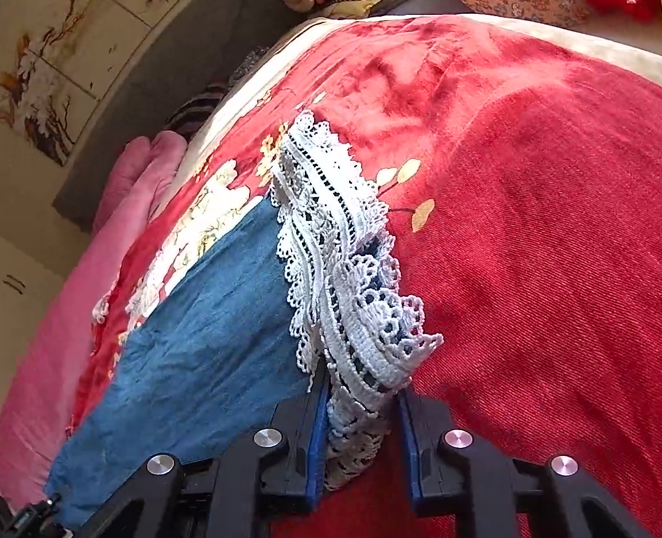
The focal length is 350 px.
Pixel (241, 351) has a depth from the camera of eight inches.
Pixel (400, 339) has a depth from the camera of four inches.
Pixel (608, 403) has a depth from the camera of three inches.
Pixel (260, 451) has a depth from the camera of three inches.
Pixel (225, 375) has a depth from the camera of eight inches.
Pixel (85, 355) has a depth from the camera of twenty-eight inches.
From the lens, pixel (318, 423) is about three inches away.
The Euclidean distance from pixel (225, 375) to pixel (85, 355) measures thirty-one inches.
